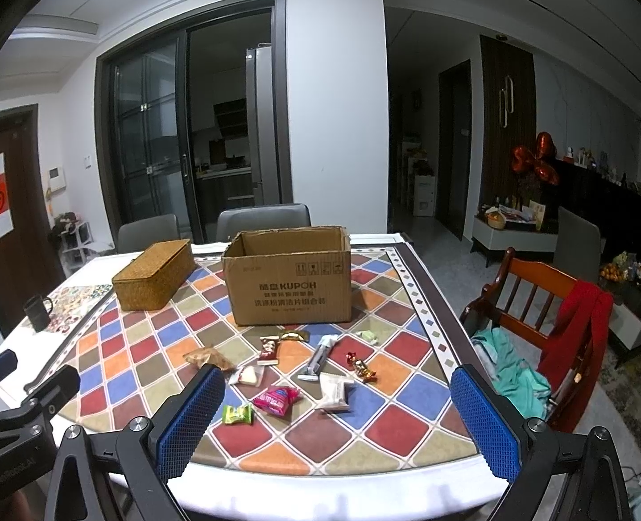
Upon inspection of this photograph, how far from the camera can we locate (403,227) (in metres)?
3.256

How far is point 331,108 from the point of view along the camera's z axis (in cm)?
144.4

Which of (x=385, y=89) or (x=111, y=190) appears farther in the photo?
(x=111, y=190)

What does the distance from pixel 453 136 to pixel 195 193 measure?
117.77 inches

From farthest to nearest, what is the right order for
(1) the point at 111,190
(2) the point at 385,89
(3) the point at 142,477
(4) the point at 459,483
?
(1) the point at 111,190 → (2) the point at 385,89 → (4) the point at 459,483 → (3) the point at 142,477

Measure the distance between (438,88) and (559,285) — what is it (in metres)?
3.351

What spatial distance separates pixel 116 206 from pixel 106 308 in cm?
168.5

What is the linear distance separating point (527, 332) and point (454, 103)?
128.35 inches

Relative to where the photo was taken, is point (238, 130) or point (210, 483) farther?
point (238, 130)

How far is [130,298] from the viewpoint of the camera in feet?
1.920

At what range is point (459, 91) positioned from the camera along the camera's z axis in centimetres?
249.9

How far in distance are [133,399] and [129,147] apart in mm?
2055

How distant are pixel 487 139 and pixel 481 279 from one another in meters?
1.340

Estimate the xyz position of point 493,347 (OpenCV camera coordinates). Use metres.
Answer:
(0.443, 0.217, 0.580)

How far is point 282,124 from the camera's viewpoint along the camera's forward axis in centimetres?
149.6

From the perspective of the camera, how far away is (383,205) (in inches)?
66.59

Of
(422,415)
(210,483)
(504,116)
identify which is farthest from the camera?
(504,116)

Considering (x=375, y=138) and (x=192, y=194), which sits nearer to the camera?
(x=375, y=138)

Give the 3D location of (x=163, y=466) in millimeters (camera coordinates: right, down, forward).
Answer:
(-46, 56, 52)

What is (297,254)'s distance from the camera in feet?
1.509

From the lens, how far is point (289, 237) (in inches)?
23.60

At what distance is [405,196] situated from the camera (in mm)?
3908

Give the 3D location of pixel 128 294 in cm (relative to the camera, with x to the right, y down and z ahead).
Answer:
(-49.7, 7.4, 58.0)
